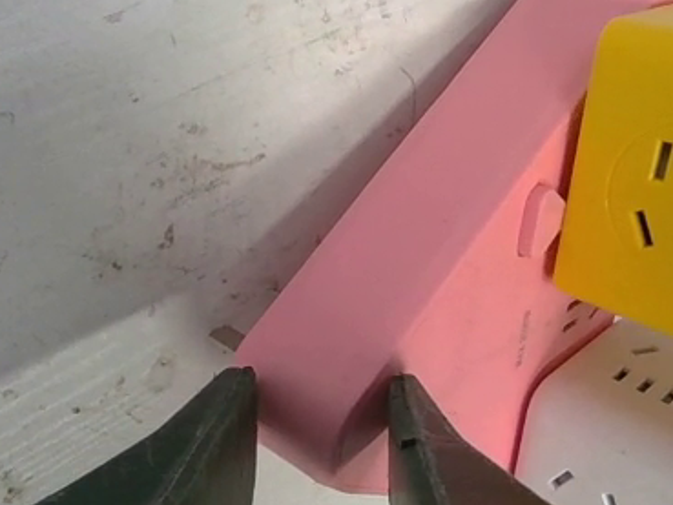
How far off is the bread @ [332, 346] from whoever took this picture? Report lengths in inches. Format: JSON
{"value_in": null}
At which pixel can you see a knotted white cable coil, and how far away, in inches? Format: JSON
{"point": null, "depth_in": null}
Point to the pink socket strip, then give the depth in inches. Format: JSON
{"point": [436, 243], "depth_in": 6.0}
Which of the spot at [506, 453] and the spot at [51, 371] is the camera farther from? Format: JSON
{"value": "spot at [506, 453]"}
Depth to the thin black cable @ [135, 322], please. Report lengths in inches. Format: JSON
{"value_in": null}
distance camera the spot at [185, 212]
Report lengths in inches. Format: JSON
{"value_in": 6.4}
